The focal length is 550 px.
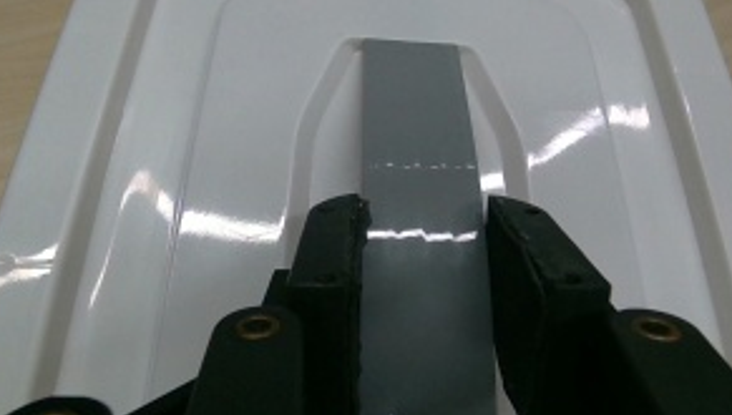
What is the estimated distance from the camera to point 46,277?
5.56 inches

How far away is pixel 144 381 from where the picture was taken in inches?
5.53

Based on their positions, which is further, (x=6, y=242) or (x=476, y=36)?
(x=476, y=36)

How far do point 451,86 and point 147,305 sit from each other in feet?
0.354

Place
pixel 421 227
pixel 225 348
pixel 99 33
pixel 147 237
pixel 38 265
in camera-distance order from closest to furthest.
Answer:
pixel 225 348, pixel 421 227, pixel 38 265, pixel 147 237, pixel 99 33

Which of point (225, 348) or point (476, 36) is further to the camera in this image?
point (476, 36)

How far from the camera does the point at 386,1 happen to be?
20.7 centimetres

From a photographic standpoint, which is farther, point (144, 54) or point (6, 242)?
point (144, 54)

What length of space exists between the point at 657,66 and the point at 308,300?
18.0cm

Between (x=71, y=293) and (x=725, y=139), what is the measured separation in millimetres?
211

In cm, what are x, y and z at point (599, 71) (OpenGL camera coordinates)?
(8.7, 5.1, -20.1)

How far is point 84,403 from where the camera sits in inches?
2.43

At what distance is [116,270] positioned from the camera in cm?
16.0

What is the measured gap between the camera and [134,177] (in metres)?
0.173

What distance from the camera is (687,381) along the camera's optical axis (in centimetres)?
6.2

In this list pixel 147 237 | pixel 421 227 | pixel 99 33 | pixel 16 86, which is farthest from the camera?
pixel 16 86

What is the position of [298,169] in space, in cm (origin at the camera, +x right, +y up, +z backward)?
(-2.2, 1.2, -17.6)

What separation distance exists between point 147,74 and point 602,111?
16.1cm

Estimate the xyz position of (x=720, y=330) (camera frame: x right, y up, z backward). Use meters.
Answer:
(0.109, -0.038, -0.163)

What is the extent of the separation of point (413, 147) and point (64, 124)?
0.361 ft

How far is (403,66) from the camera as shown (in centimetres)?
16.6

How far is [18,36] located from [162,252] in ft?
0.412

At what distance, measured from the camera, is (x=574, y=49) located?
8.04 inches
